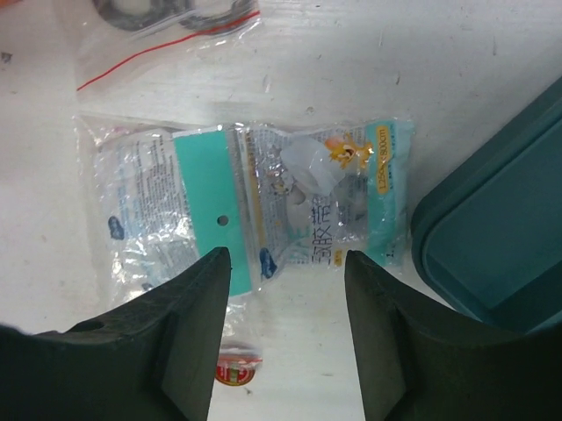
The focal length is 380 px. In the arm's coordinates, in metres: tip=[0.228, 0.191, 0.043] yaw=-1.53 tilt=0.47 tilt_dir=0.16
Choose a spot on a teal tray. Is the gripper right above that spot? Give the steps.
Teal tray: at (541, 225)
Going straight down, the gripper lands at: (289, 236)
Gap right in the image ≈ 0.117 m
Gap up in the image ≈ 0.000 m
Image right, in the arm's axes = (cos(yaw), sin(yaw)) = (cos(-1.53), sin(-1.53)) = (0.041, -0.999)
Image up, in the arm's axes = (-sin(yaw), cos(yaw)) = (0.999, 0.041)
Move = gap right × image right + gap up × image up = 0.117 × (0.041, -0.999) + 0.000 × (0.999, 0.041) = (0.005, -0.117) m
Target = tip + move = (0.228, 0.191) + (0.005, -0.117) = (0.233, 0.074) m
Length of the move = √(0.005² + (-0.117)²) = 0.117 m
Lined up (within 0.02 m)? 0.117 ≥ 0.02, so no
